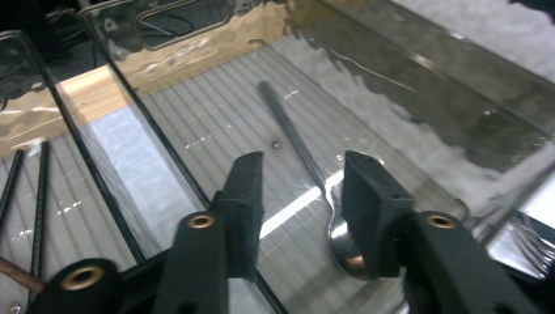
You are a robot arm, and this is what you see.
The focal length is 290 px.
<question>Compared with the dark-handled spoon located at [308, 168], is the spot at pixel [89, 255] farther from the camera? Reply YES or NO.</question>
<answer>NO</answer>
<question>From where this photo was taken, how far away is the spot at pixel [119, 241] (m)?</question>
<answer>approx. 0.177 m</answer>
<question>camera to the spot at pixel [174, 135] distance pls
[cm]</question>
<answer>approx. 22.8 cm</answer>
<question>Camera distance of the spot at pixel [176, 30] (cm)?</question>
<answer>approx. 24.6 cm</answer>
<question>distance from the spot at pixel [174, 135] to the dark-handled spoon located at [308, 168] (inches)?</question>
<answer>approx. 4.3 in</answer>
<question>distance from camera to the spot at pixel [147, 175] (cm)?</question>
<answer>approx. 20.6 cm</answer>
